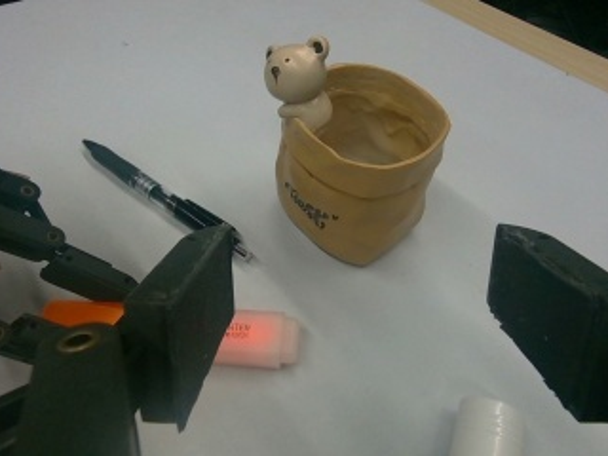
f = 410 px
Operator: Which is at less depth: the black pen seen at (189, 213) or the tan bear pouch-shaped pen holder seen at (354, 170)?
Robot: The tan bear pouch-shaped pen holder
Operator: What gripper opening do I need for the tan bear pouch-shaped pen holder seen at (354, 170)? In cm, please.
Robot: Approximately 7.1 cm
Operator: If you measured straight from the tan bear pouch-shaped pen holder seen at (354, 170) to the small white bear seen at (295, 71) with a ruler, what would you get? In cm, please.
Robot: Approximately 4.7 cm
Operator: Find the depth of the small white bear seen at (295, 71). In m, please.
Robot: Approximately 0.169 m
